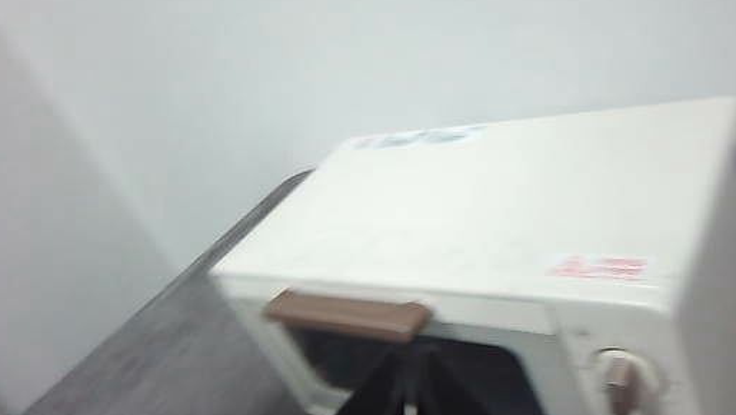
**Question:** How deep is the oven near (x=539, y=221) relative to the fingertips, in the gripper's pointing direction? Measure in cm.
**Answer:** 26 centimeters

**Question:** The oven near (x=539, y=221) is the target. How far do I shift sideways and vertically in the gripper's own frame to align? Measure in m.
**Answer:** 0.08 meters right / 0.07 meters down

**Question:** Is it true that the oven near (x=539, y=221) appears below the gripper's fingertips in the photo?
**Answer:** no

